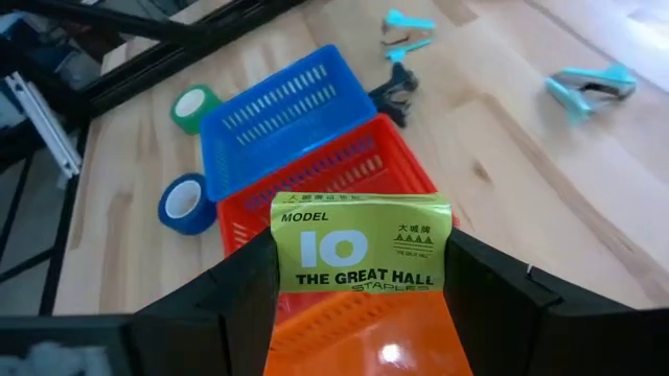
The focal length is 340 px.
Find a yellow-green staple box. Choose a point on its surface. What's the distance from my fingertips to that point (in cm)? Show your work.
Where the fingertips would meet: pixel (365, 247), depth ≈ 10.9 cm
Yellow-green staple box: pixel (361, 241), depth ≈ 9.8 cm
Ahead = object depth - fingertip depth = 9.8 - 10.9 = -1.1 cm
Right of the fingertips ≈ -0.2 cm
Down from the fingertips ≈ -0.3 cm
Straight-line distance = sqrt(ahead^2 + right^2 + down^2) = sqrt((-1.1)^2 + (-0.2)^2 + (-0.3)^2) = 1.2 cm
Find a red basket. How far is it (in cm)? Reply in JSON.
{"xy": [366, 163], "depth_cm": 28.6}
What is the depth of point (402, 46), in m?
0.373
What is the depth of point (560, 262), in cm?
22.2
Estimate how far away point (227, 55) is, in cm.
49.2
